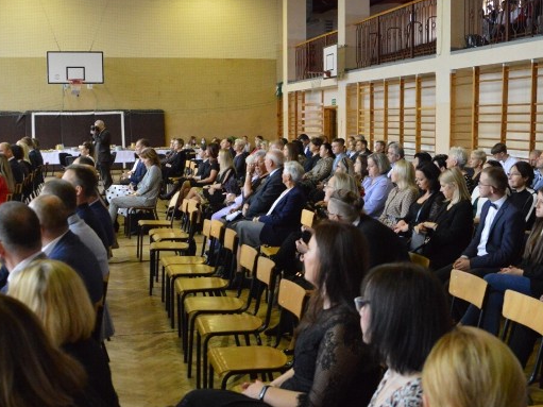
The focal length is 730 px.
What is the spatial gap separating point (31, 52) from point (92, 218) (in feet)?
57.4

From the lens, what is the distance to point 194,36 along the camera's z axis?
22.6 metres

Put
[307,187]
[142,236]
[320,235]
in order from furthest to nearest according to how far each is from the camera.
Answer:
[142,236], [307,187], [320,235]

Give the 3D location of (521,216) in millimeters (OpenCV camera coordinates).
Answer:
(1871, 95, 5383)

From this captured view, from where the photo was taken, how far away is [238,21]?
22.7 metres

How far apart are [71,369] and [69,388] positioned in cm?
5

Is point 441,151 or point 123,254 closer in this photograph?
point 123,254

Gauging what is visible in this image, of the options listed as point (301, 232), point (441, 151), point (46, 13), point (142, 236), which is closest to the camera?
point (301, 232)

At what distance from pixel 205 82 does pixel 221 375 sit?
19.8m

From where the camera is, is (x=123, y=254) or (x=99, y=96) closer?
(x=123, y=254)

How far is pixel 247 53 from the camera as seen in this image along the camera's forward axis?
906 inches

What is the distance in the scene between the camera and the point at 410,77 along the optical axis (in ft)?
47.0

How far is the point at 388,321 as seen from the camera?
2.24 m

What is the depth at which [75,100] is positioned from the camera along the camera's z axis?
72.8ft

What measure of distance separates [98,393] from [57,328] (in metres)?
0.30

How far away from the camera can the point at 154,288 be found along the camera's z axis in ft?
25.2

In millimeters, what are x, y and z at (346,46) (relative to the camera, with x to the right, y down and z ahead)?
(1747, -3625, 16870)

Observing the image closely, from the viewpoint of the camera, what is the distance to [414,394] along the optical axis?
2008 millimetres

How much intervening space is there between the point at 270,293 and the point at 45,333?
305cm

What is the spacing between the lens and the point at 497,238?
18.0 feet

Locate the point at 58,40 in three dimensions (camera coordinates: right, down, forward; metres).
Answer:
(-6.19, -4.74, 21.80)

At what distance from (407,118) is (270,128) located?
363 inches
